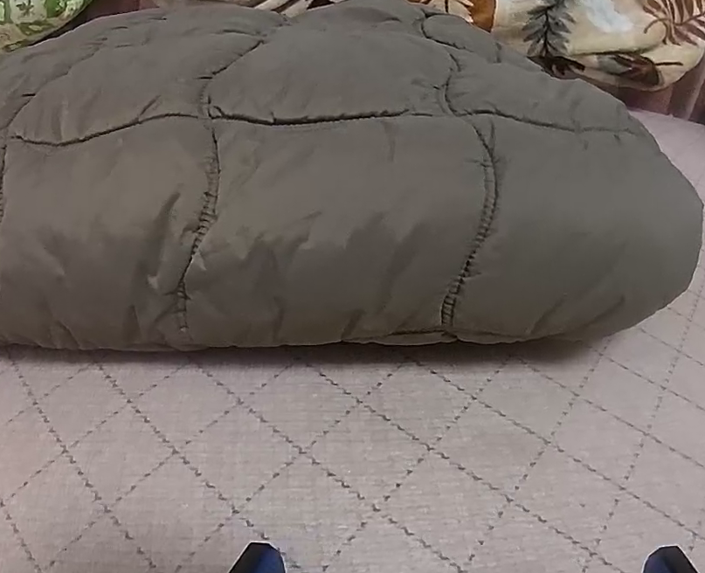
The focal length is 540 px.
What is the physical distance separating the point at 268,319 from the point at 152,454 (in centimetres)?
6.5

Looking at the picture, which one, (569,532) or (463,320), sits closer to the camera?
(569,532)

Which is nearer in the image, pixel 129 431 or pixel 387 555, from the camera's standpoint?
pixel 387 555

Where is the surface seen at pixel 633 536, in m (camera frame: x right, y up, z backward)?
(0.097, -0.086, -0.154)

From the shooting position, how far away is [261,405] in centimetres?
20.1

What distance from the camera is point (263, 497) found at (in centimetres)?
16.7

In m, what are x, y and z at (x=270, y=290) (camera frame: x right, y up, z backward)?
(-0.028, -0.001, -0.183)

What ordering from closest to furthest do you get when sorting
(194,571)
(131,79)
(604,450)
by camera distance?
(194,571) < (604,450) < (131,79)

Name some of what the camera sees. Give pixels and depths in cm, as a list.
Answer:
- cover (473,458): 18.4 cm

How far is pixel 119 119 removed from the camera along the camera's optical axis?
0.20 metres

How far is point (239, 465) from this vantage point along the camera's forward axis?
7.01 inches

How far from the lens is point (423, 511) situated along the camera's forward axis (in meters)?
0.17

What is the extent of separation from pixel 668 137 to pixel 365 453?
56.4 centimetres

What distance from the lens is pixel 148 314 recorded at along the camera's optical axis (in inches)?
7.50

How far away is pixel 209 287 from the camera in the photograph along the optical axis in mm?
184

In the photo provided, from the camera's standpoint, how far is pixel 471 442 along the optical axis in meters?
0.19

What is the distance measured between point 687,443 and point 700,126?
64.6cm

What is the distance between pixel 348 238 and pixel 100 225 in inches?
3.54
